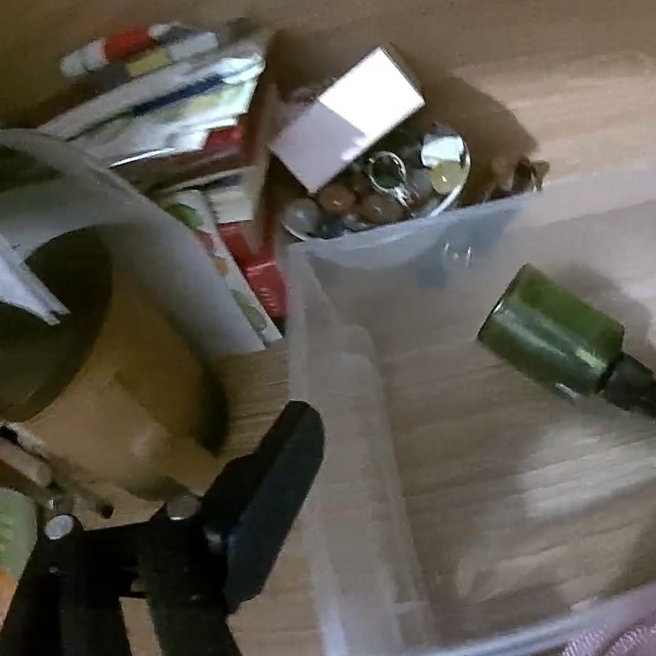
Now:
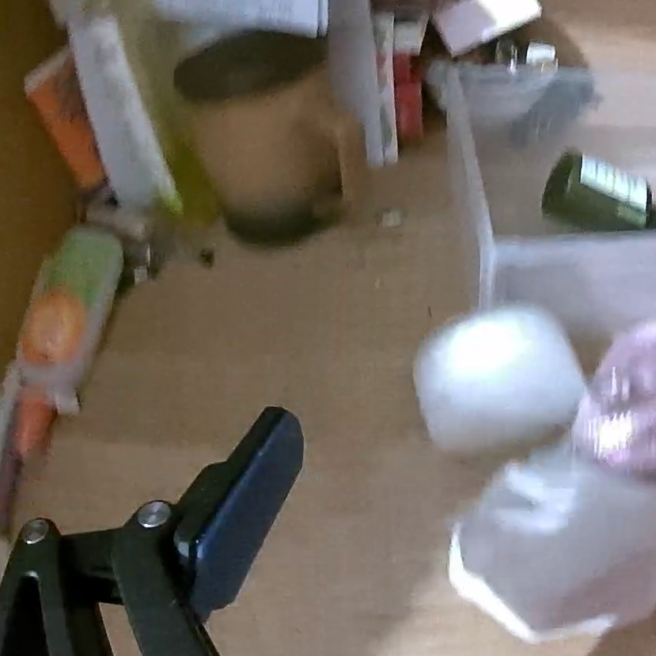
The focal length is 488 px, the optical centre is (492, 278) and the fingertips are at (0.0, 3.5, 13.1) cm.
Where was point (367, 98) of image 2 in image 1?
[211, 289]
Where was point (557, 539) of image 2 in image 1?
out of view
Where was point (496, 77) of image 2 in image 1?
[363, 246]
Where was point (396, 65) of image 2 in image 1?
[230, 242]
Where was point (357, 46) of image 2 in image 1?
[162, 240]
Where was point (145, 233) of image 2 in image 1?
[43, 478]
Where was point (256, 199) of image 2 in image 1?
[115, 475]
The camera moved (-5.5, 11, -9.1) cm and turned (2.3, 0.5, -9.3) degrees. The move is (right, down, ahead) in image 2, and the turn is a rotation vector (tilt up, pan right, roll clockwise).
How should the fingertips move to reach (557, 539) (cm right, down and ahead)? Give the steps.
Same point in image 1: out of view, so can't triangulate
Depth: about 11.6 cm
Right of the camera: about 1.7 cm
Down from the camera: about 7.0 cm
Offset = (right, down, depth) - fingertips = (1.7, 7.0, 11.6) - (0.0, 3.5, 13.1) = (1.7, 3.5, -1.5) cm
Between the fingers? no
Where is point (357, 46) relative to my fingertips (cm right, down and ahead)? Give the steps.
Same point in image 1: (162, 240)
Lens distortion: too large to triangulate
Depth: about 26.6 cm
Right of the camera: about -8.3 cm
Down from the camera: about -14.2 cm
Offset = (right, down, depth) - fingertips = (-8.3, -14.2, 26.6) - (0.0, 3.5, 13.1) = (-8.3, -17.7, 13.5) cm
Between the fingers? no
